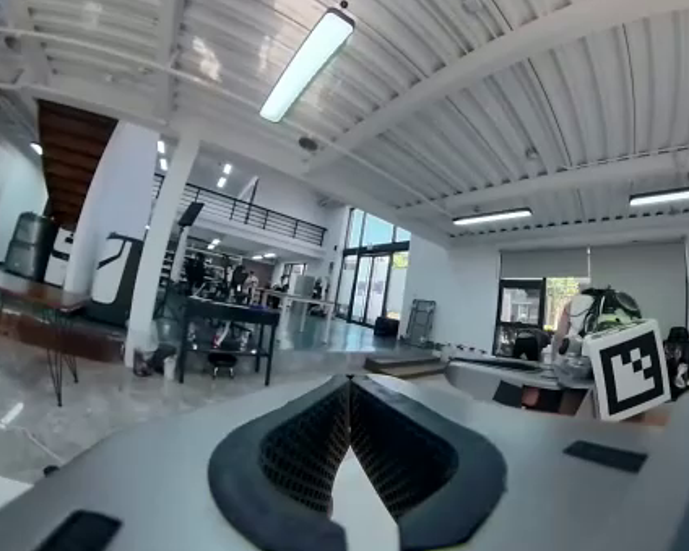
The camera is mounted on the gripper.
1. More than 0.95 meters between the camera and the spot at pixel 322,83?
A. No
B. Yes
B.
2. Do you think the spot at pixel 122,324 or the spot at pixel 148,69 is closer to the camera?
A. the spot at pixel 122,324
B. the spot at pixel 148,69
B.
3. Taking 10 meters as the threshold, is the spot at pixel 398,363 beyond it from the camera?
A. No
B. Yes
A.
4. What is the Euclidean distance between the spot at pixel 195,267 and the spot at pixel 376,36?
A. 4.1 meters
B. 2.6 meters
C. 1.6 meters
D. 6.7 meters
A.
